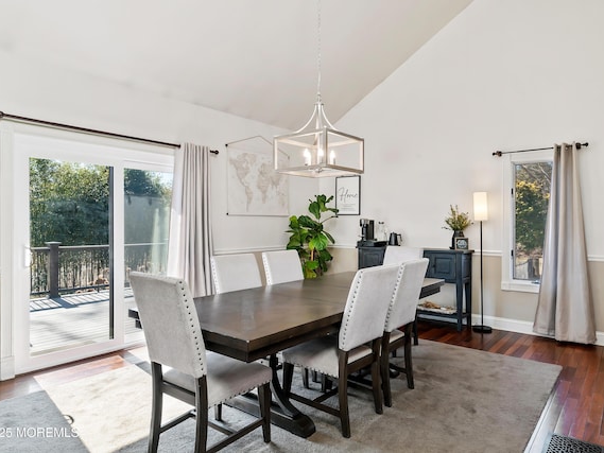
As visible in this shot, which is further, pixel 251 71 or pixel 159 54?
pixel 251 71

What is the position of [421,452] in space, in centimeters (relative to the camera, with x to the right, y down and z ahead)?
(69, 129, 229)

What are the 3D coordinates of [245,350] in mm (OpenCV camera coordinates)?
(-264, 585, 1917)

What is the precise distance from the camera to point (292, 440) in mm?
2442

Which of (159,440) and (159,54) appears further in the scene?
(159,54)

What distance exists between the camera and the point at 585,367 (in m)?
3.61

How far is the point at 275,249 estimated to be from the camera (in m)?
5.90

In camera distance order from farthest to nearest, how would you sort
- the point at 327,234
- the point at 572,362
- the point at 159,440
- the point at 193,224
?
the point at 327,234
the point at 193,224
the point at 572,362
the point at 159,440

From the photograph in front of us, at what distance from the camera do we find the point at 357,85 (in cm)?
570

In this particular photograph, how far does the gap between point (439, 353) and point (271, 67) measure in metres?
3.67

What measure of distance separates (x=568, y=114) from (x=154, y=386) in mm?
4833

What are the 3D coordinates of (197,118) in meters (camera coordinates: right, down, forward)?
(-1.24, -1.30, 4.88)

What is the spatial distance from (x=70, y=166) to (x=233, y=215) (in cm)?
194

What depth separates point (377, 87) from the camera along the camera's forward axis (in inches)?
232

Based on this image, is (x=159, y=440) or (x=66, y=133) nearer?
(x=159, y=440)

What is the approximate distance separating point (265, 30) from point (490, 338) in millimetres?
4170

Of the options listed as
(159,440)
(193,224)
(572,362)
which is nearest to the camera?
(159,440)

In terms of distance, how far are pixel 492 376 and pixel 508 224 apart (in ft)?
6.95

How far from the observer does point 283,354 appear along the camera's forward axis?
8.99ft

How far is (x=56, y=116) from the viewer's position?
3.73 metres

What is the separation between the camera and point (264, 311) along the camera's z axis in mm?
2515

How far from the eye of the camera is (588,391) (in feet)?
10.1

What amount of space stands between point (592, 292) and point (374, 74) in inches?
149
